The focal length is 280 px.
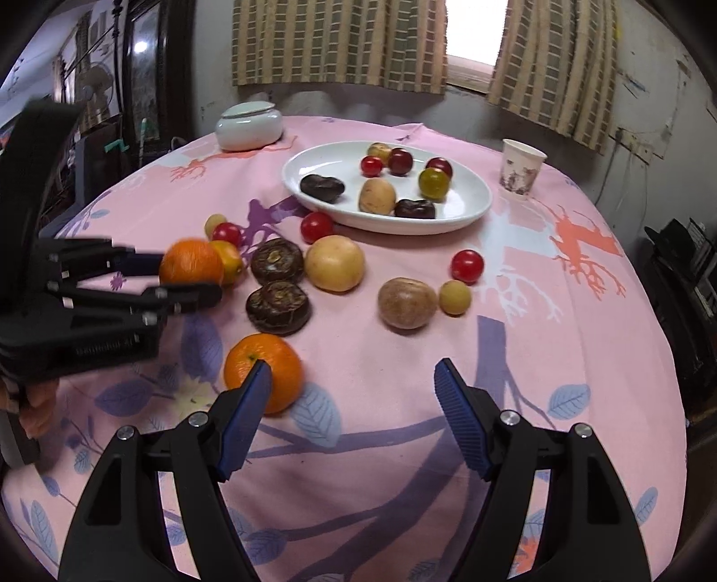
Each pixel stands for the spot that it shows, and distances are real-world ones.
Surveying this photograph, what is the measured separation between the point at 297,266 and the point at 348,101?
1.041m

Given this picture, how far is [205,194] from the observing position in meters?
0.316

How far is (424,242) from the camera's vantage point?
0.852ft

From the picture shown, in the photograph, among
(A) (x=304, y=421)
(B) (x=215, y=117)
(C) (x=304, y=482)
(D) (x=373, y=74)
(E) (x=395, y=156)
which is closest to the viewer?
(C) (x=304, y=482)

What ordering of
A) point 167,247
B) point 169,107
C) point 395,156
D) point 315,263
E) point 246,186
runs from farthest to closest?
point 169,107, point 395,156, point 246,186, point 167,247, point 315,263

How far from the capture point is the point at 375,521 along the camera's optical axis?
4.04 inches

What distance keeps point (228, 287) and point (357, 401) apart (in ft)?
0.448

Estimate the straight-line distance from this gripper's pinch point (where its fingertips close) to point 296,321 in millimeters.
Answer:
64

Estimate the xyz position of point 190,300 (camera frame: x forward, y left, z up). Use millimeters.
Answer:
(132, 90, -4)

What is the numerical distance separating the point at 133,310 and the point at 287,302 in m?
0.099

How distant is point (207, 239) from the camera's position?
0.253 metres

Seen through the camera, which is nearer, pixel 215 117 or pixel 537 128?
pixel 537 128

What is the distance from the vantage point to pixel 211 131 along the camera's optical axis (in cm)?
118.8

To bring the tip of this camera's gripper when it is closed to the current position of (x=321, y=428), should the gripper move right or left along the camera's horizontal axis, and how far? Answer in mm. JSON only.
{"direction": "left", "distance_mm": 19}

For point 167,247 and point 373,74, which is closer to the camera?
point 167,247

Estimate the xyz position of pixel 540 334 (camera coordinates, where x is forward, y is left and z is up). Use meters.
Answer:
(0.183, -0.149, -0.034)

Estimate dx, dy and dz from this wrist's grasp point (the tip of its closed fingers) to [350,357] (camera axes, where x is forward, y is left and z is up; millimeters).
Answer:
(42, 4, -5)

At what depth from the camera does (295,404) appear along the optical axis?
0.486 ft

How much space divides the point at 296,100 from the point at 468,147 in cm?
87.2

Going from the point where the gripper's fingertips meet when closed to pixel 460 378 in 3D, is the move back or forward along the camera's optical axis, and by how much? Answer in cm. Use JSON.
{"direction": "back", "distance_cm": 3.2}

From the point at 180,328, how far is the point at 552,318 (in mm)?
303

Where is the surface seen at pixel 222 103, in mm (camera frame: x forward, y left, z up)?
(1059, 687, 979)

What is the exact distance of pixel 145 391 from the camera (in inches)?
5.46

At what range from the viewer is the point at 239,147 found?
43.8 centimetres

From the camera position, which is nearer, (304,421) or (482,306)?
(304,421)

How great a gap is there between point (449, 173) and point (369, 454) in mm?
331

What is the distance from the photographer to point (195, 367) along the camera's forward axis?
15.7 centimetres
